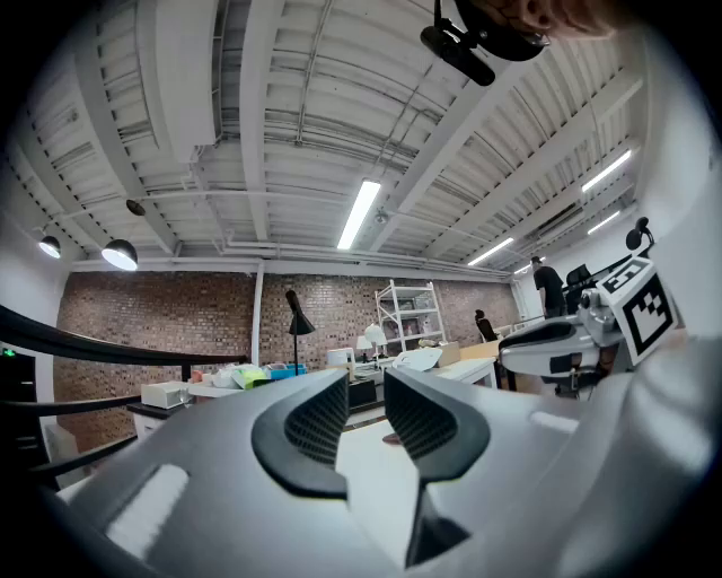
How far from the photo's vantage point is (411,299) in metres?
3.66

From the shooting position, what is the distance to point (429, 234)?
334.8 cm

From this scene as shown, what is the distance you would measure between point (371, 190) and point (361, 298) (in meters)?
2.05

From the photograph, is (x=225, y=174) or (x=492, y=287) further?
(x=492, y=287)

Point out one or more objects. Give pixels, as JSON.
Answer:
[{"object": "brick wall", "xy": [157, 329]}]

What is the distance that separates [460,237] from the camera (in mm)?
3096

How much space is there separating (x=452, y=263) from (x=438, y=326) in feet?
5.33

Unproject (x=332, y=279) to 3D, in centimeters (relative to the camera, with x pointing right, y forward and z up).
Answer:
(-61.3, 315.1, 10.7)

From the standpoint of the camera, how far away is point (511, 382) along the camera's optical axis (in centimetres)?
120.6

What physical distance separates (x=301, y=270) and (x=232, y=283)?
3.990 ft

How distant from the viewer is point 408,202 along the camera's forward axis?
2.12 m

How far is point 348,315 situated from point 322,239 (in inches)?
58.65

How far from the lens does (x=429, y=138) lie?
1.53 m

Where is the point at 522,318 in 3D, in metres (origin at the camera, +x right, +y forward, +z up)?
(5.131, 4.338, -1.104)

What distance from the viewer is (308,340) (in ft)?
8.47

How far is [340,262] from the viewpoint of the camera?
3.33 meters

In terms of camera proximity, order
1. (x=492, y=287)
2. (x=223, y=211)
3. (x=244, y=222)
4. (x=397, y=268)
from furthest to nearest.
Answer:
(x=492, y=287)
(x=397, y=268)
(x=244, y=222)
(x=223, y=211)

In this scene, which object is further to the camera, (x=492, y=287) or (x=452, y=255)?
(x=492, y=287)
